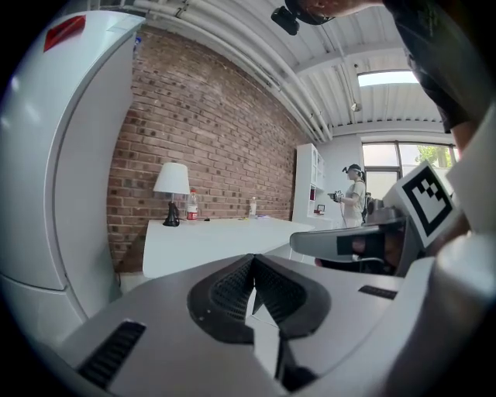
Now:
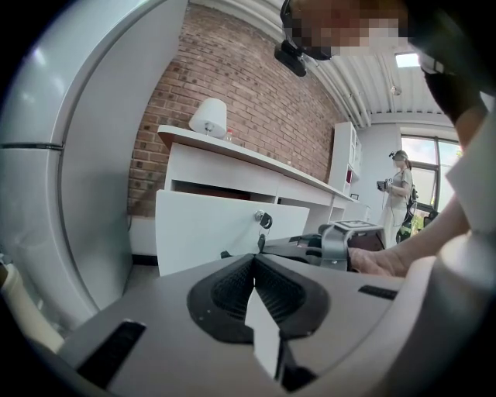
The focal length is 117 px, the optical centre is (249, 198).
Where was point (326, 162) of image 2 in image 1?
[290, 183]
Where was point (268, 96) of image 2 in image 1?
[229, 136]
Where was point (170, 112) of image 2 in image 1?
[133, 173]
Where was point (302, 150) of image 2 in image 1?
[266, 181]
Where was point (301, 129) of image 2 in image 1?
[263, 161]
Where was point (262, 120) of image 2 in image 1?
[224, 163]
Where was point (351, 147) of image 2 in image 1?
[313, 167]
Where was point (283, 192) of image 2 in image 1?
hidden
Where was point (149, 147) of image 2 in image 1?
[121, 212]
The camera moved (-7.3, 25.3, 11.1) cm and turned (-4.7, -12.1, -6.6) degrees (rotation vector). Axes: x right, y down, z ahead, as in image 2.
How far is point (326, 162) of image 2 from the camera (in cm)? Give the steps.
In image 1: (290, 183)
Lens distortion: too large to triangulate
Depth by eye ≈ 149.3 cm
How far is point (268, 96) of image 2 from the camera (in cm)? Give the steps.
In image 1: (229, 136)
Lens distortion: too large to triangulate
Depth by eye ≈ 84.1 cm
